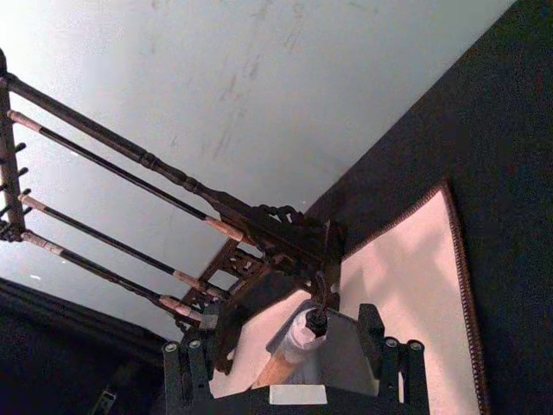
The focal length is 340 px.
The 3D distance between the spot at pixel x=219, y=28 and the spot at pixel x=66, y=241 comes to 65.4 centimetres.
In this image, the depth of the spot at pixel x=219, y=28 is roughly 35.7 centimetres.
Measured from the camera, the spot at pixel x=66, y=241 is 77.8 centimetres away.
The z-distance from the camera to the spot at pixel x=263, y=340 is 42.0 centimetres.
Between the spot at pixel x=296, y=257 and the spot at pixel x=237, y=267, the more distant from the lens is the spot at pixel x=237, y=267.
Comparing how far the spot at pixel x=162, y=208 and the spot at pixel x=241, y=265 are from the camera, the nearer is the spot at pixel x=241, y=265.
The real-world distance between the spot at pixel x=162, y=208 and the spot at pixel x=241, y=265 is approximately 29.2 centimetres.
